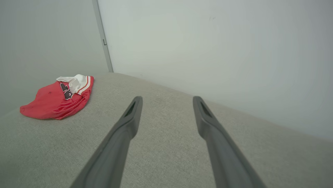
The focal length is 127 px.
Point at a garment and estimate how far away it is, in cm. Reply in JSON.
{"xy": [52, 102], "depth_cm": 36.5}
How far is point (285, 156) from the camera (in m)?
0.253
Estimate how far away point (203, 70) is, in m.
0.557
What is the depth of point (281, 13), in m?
0.356
